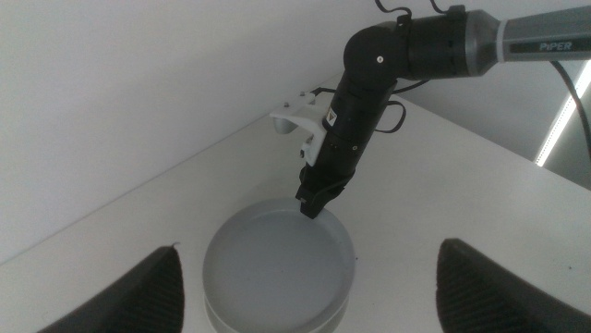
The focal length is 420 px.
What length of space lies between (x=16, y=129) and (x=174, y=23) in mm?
245

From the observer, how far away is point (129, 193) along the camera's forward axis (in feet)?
2.310

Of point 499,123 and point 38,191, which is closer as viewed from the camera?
point 38,191

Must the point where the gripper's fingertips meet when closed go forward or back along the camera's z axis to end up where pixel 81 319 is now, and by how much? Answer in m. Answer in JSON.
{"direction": "back", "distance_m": 0.039}

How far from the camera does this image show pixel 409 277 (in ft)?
1.868

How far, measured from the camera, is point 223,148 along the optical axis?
0.782m

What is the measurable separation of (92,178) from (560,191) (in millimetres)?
726

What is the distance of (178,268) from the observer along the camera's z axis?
0.116 m

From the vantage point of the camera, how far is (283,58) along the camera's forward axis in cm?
79.0

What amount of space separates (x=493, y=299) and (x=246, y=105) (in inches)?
28.34

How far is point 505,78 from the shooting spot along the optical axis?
2.632ft

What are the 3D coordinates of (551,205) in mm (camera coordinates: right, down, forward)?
(397, 60, 650)

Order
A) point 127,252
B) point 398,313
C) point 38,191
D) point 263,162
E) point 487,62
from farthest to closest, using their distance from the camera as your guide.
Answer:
point 263,162, point 127,252, point 38,191, point 398,313, point 487,62

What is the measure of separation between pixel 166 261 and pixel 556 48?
320 mm

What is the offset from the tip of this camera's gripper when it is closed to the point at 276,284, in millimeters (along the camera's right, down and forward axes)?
(-26, 107, 374)

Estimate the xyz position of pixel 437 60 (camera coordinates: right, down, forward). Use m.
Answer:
(0.118, -0.088, 0.349)

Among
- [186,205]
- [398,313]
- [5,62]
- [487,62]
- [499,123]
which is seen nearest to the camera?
[487,62]

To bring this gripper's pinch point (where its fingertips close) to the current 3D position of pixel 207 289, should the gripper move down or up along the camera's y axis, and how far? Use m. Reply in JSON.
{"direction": "down", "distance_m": 0.115}

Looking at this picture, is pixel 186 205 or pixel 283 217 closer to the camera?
pixel 283 217

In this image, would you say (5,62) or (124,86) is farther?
(124,86)

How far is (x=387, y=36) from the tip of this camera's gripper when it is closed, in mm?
296

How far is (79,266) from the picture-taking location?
0.601 metres

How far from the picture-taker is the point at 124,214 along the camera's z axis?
0.675 metres

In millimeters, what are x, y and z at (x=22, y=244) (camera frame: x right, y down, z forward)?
(-388, 111, 597)

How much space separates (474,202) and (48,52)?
621mm

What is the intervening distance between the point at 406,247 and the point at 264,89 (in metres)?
0.391

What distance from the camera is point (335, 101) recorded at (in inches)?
16.79
